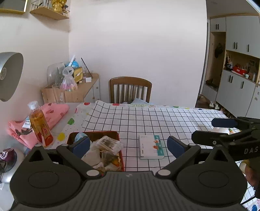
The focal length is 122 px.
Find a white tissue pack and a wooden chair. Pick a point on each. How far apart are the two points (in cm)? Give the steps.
White tissue pack: at (151, 147), depth: about 42.4 cm
Wooden chair: at (130, 89), depth: about 134.5 cm
Difference in the image plane: about 35.7 cm
Depth difference = 134.5 - 42.4 = 92.1 cm
Total distance = sqrt(difference in the image plane^2 + depth difference^2) = sqrt(35.7^2 + 92.1^2) = 98.8 cm
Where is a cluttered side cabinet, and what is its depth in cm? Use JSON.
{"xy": [81, 86], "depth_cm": 99.0}
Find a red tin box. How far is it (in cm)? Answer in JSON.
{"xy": [121, 156], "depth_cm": 33.9}
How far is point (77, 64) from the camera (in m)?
1.141
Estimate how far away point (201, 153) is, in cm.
7.7
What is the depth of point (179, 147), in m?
0.106
